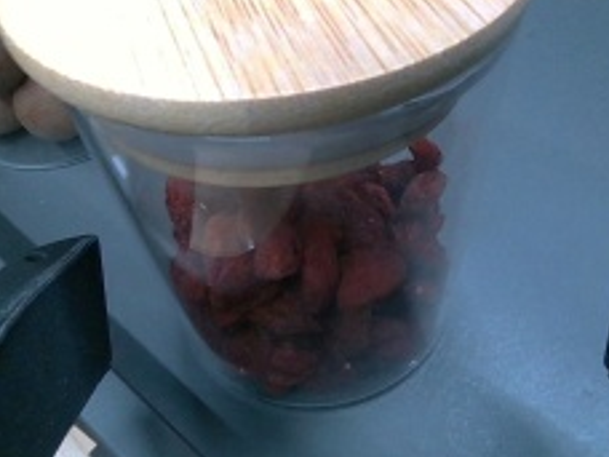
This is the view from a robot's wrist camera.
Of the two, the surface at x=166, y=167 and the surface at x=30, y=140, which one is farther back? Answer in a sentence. Comparing how far the surface at x=166, y=167 and the surface at x=30, y=140 are from the camera, the farther is the surface at x=30, y=140.
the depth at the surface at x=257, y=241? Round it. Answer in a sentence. Along the camera's viewing axis, the surface at x=257, y=241 is 3 inches out.
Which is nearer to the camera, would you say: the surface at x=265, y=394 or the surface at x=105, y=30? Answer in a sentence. Of the surface at x=265, y=394 and the surface at x=105, y=30, the lower depth value goes to the surface at x=105, y=30.
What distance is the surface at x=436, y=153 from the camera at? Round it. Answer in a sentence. The surface at x=436, y=153 lies at roughly 3 inches from the camera.
